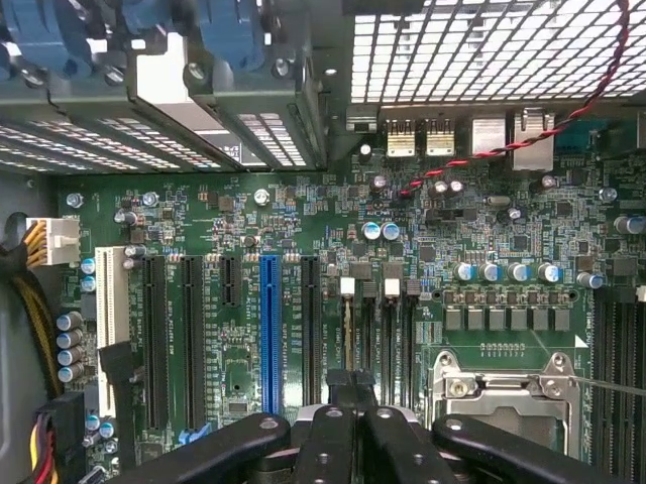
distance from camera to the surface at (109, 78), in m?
0.095 m.

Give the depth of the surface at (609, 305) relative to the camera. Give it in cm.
19.2 cm.

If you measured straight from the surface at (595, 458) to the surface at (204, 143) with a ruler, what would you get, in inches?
9.3 in.

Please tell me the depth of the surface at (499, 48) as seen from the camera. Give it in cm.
11.5 cm.

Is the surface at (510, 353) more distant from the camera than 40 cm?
No.

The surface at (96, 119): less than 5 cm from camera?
No.

